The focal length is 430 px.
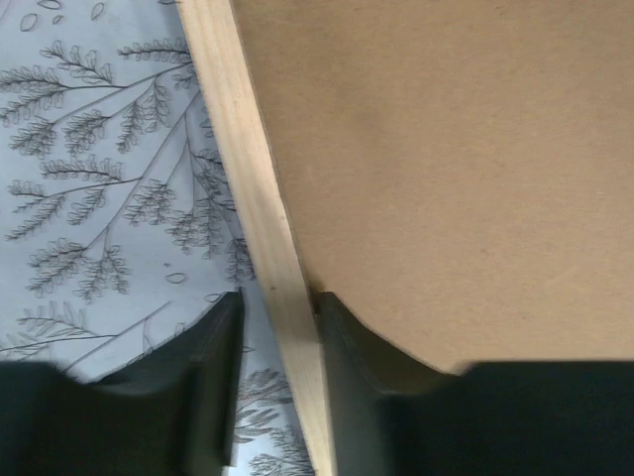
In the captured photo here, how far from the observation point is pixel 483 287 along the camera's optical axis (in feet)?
0.54

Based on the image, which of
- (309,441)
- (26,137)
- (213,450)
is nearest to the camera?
(213,450)

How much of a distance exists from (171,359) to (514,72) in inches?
5.58

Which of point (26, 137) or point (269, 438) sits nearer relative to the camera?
point (26, 137)

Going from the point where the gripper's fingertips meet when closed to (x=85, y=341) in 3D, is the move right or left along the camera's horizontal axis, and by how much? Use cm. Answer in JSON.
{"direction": "left", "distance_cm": 7.3}

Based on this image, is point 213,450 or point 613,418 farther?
point 213,450

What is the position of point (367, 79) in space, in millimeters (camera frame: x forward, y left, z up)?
(143, -16, 52)

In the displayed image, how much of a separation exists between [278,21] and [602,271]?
150 mm

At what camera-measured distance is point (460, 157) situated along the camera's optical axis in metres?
0.15

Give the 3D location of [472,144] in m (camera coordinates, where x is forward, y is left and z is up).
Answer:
(0.152, -0.054, 0.033)

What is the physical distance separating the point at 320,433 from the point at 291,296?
56 mm

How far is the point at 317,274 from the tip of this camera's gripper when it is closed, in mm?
15

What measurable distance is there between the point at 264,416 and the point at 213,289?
57mm

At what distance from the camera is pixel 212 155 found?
0.14 metres

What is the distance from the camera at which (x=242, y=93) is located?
0.13 meters

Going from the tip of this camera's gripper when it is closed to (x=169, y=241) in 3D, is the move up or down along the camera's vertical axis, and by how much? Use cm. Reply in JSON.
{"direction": "up", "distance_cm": 1.9}

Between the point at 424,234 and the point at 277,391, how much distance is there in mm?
83

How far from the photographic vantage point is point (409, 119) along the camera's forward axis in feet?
0.48

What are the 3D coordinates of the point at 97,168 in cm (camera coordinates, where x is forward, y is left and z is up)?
(14.0, 7.5, 2.4)

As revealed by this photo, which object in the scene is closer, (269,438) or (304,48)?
(304,48)

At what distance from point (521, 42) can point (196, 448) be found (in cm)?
15.6

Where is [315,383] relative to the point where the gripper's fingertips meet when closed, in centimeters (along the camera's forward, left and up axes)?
(0.5, -1.2, -3.2)

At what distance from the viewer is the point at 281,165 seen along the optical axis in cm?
14.5

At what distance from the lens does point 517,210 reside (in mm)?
159

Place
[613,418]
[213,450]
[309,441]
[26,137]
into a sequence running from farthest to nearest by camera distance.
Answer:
[309,441]
[26,137]
[213,450]
[613,418]

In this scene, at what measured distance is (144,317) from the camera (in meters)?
0.15

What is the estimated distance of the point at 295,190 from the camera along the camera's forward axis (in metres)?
0.15
